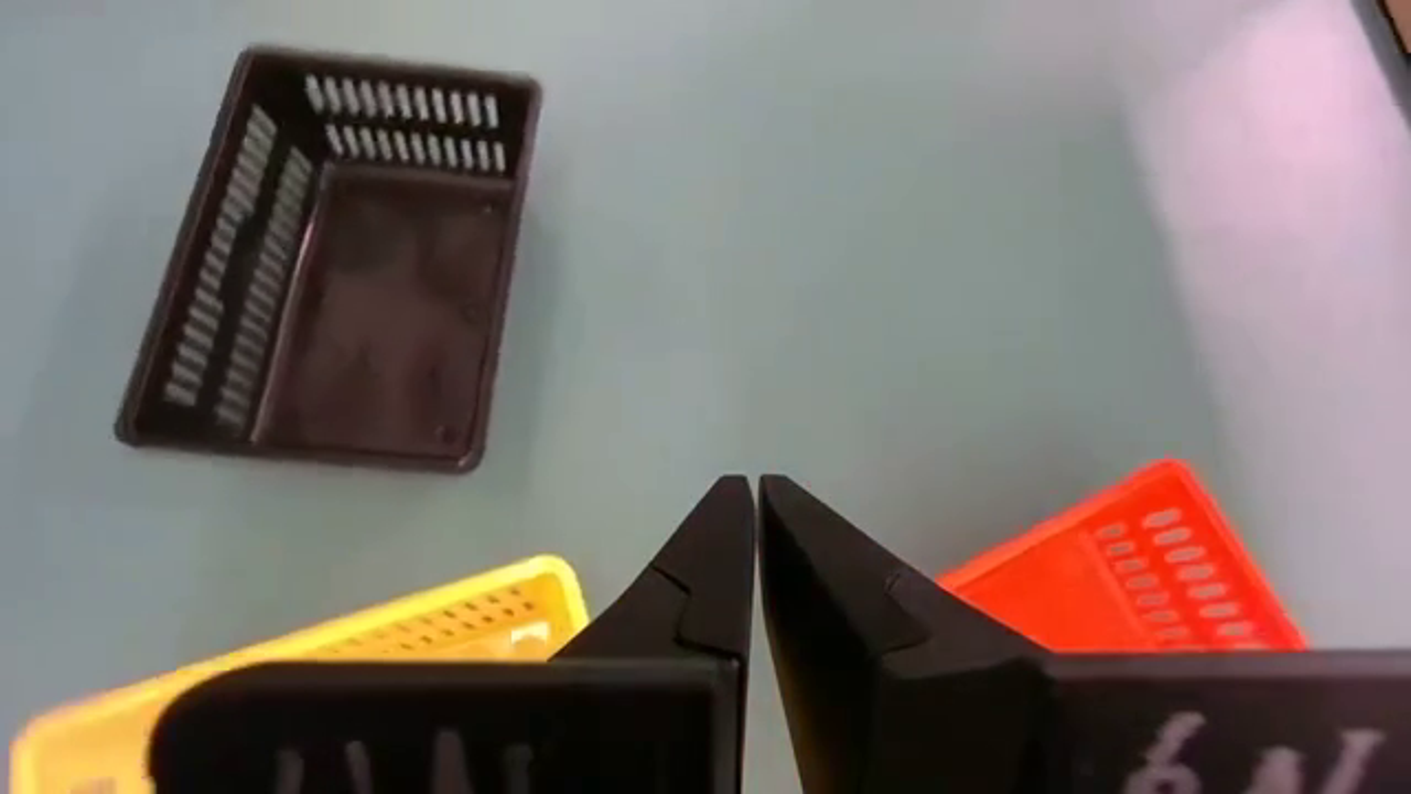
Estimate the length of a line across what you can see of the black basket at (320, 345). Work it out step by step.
True span ≈ 14.9 cm
Opposite edges: (297, 457), (360, 60)
Span in pixels = sqrt((360 - 297)^2 + (457 - 60)^2) = 402 px
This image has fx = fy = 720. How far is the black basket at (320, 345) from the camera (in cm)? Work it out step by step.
Distance = focal length * true span / span in pixels = 720 * 14.9 / 402 = 26.7 cm
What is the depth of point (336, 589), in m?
0.253
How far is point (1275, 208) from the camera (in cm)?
34.9
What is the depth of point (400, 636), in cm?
21.8
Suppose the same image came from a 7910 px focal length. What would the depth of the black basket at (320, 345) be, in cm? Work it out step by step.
Distance = focal length * true span / span in pixels = 7910 * 14.9 / 402 = 293.2 cm
